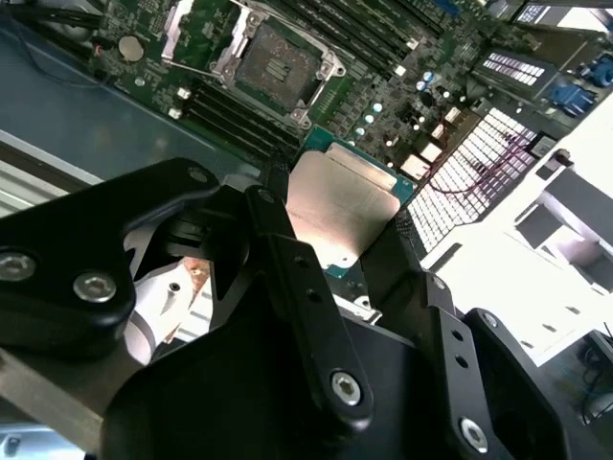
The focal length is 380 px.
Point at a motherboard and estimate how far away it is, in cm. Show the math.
Position in the image: (252, 74)
Edge pixels: (114, 83), (468, 83)
Apparent size = 468 - 114 = 354 px
Actual size ~ 31.5 cm
Depth = focal length * actual size / apparent size = 380 * 31.5 / 354 = 33.8 cm
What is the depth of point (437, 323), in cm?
9.4
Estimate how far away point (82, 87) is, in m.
0.320
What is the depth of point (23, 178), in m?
0.224
